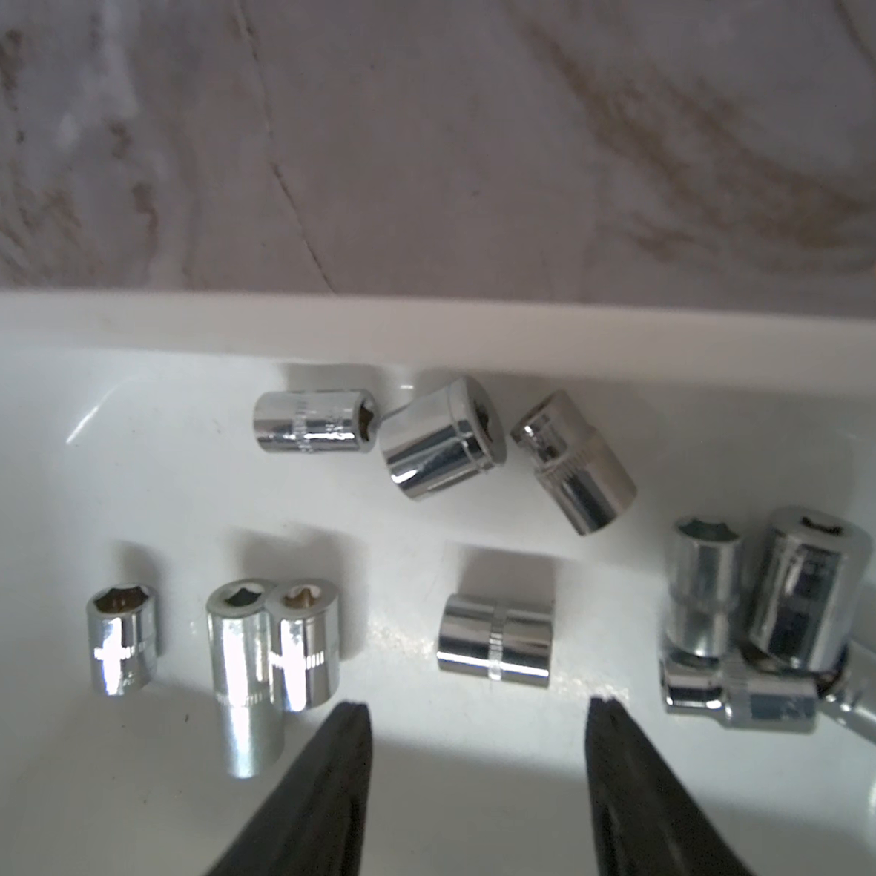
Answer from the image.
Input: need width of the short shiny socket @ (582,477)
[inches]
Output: 0.6 in.
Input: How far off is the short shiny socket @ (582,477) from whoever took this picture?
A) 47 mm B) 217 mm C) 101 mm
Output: C) 101 mm
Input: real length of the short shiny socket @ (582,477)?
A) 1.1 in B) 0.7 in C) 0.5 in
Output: A) 1.1 in
